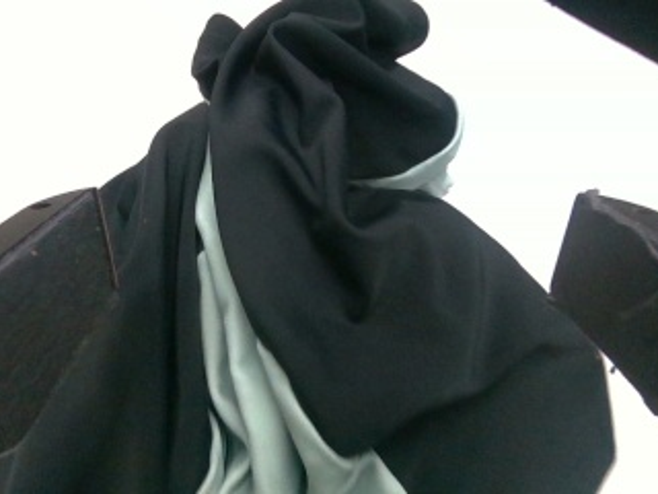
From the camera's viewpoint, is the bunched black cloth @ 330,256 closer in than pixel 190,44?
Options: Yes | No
Yes
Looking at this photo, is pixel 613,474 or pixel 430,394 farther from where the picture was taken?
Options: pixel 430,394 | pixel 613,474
pixel 613,474
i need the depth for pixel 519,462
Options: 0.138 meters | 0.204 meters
0.138 meters
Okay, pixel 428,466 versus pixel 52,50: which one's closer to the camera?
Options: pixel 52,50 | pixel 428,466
pixel 428,466
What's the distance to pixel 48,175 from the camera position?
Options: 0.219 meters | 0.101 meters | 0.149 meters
0.219 meters
